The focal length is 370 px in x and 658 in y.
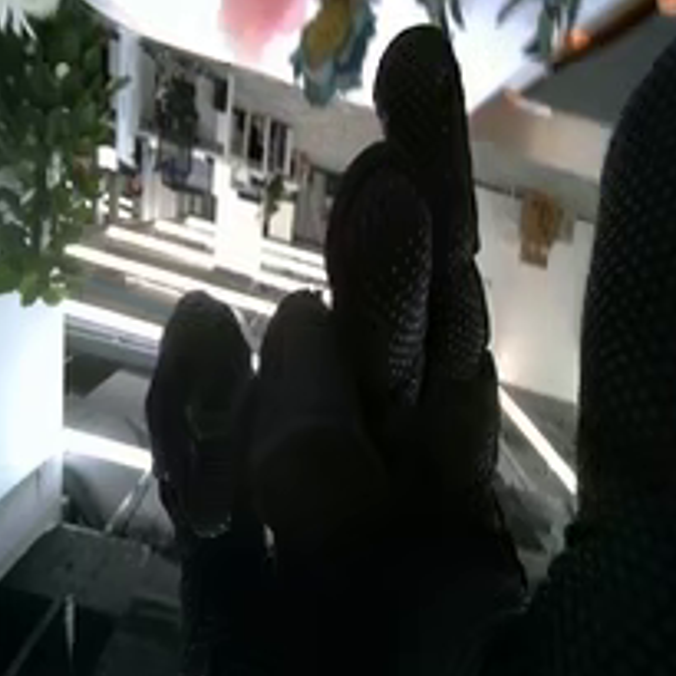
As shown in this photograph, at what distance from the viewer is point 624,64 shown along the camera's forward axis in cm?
16.9

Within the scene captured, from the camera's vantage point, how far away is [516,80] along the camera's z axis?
0.207 m

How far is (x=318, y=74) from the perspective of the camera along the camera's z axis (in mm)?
186

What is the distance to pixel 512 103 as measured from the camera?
0.229 meters

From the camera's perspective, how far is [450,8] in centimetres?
16.8

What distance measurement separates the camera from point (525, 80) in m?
0.205

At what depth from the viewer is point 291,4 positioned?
0.133 metres

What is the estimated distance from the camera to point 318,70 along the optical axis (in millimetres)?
186

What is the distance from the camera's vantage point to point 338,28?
0.185 metres
